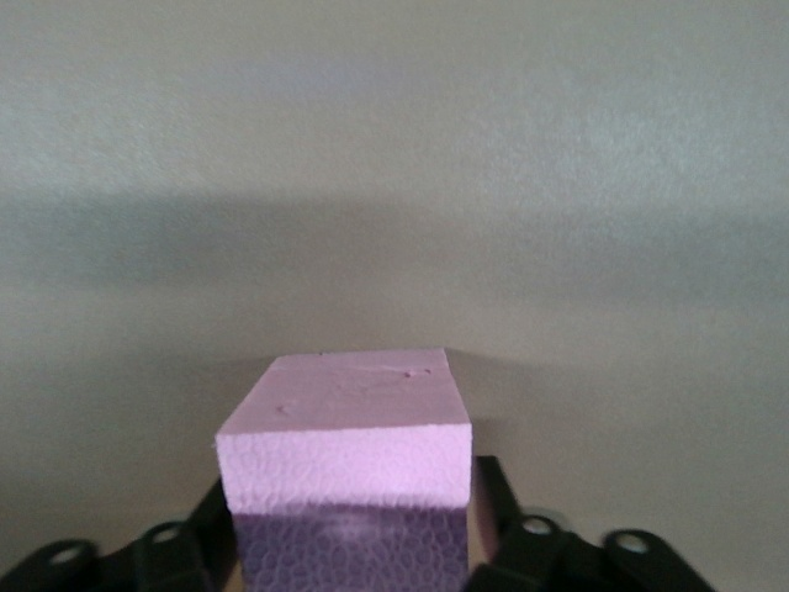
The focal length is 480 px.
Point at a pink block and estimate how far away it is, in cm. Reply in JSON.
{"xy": [343, 450], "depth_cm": 11.3}
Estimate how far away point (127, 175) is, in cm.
15.8
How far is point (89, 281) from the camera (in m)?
0.17
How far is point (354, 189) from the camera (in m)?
0.16
